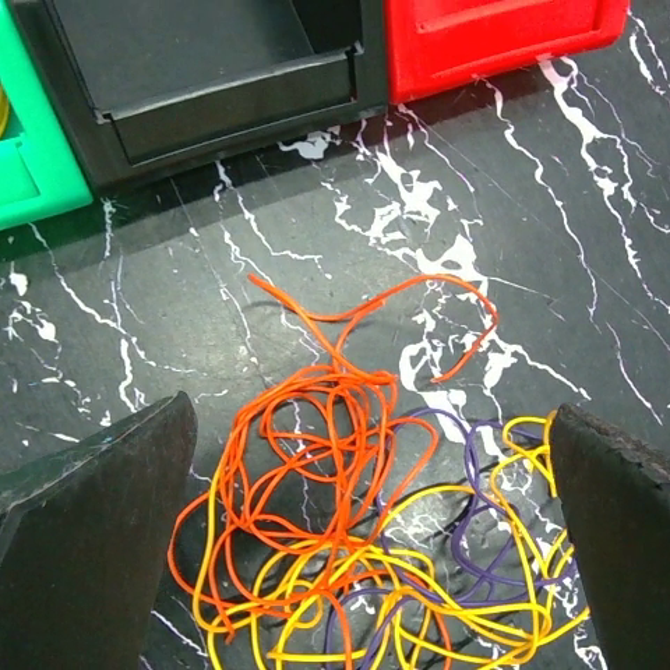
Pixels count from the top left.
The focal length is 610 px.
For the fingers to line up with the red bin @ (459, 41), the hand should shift 0.036 m right.
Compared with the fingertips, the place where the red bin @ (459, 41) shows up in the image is higher.
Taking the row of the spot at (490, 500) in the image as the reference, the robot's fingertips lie above it.
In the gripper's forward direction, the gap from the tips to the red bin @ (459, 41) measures 0.166 m.
